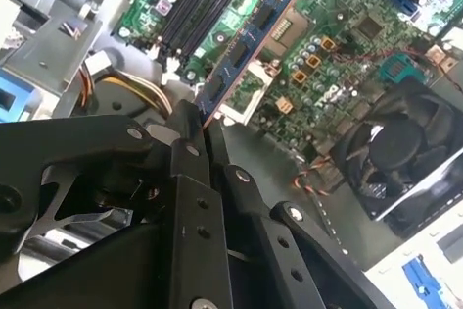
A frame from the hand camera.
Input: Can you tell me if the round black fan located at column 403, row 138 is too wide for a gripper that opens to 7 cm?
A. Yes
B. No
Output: A. Yes
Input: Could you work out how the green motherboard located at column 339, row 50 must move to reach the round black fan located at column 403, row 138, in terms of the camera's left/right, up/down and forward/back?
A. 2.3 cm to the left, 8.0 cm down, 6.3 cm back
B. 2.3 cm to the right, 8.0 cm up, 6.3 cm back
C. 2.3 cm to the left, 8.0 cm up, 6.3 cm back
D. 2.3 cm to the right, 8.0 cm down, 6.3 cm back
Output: D. 2.3 cm to the right, 8.0 cm down, 6.3 cm back
